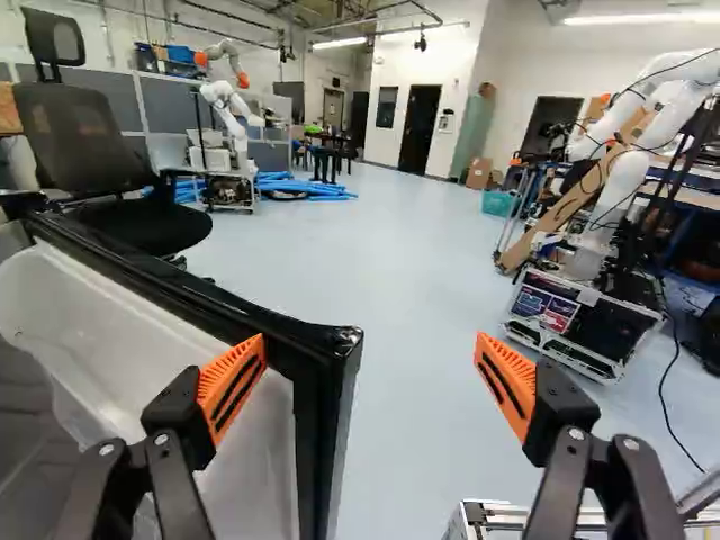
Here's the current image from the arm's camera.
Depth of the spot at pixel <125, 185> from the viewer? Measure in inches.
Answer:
Approximately 49.5in.
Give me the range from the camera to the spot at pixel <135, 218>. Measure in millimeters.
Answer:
I'd estimate 1197mm.
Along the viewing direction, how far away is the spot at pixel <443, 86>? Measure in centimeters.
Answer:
The depth is 630.3cm.
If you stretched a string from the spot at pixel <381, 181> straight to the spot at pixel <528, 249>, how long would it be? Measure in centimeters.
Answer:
It comes to 430.2cm.
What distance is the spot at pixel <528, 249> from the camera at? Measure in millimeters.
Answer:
The depth is 2125mm.
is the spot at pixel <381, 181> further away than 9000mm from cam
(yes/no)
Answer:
no
